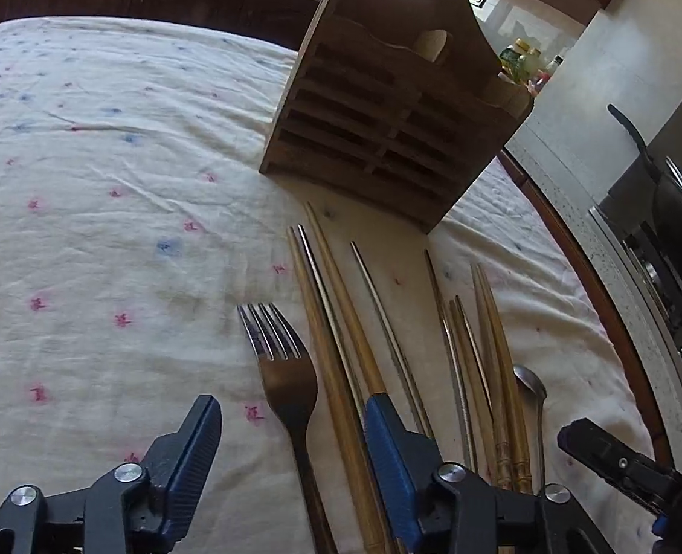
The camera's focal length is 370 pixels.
What's the length of the vector from the wooden slatted utensil holder at [388, 111] to the metal spoon at [528, 379]? -> 19.9 cm
I need the depth offset of the metal spoon at [528, 379] relative to the flowered tablecloth at [37, 214], please. -> 9.5 cm
Depth check: is the wooden slatted utensil holder at [388, 111] in front of the metal fork at [291, 395] from the camera's point of view? -> No
What is the depth value of the point at [47, 226]? -> 13.6 cm
quick check: the point at [66, 342] or the point at [467, 185] closer to cam? -> The point at [66, 342]
Compute the depth of the point at [338, 196] in camera coordinates. -> 26.1 cm
